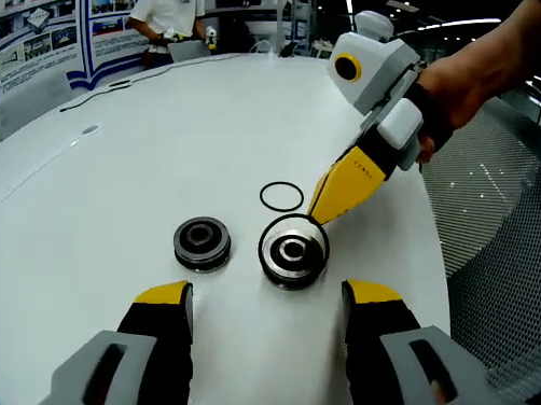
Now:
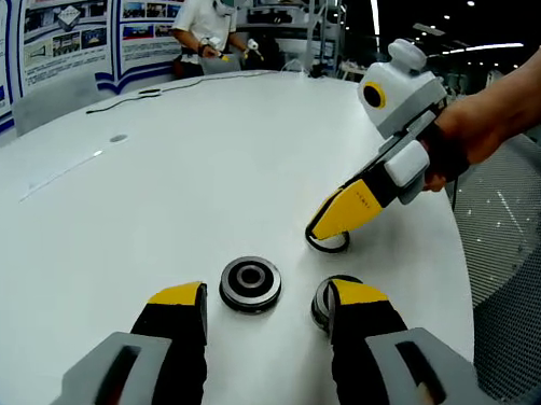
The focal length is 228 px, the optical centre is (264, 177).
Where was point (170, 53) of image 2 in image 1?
[140, 44]
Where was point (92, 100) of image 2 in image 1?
[65, 99]
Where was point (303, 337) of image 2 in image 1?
[261, 295]
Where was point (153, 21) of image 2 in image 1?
[122, 14]
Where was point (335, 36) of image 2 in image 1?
[307, 15]
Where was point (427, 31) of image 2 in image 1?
[401, 8]
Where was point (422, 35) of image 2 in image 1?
[397, 11]
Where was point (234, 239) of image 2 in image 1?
[195, 207]
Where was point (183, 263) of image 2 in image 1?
[149, 232]
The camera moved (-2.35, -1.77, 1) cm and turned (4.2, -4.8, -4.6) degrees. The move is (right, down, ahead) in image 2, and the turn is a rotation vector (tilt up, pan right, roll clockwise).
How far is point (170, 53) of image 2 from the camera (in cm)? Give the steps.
In image 1: (140, 44)
Lens distortion: too large to triangulate
Depth by eye ≈ 219.1 cm
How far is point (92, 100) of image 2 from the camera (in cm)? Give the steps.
In image 1: (65, 99)
Lens distortion: too large to triangulate
Depth by eye ≈ 76.7 cm
